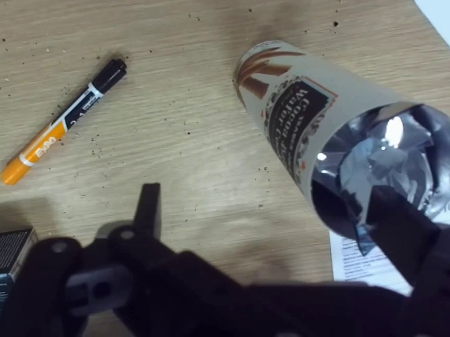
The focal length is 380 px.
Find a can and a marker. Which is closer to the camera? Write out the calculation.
Can: pixel (303, 96), depth ≈ 18.8 cm
Marker: pixel (114, 70), depth ≈ 31.3 cm
Comparison: 18.8 < 31.3
Closer to the camera: can
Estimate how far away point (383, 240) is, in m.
0.149
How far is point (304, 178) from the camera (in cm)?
16.5
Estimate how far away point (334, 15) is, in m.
0.317
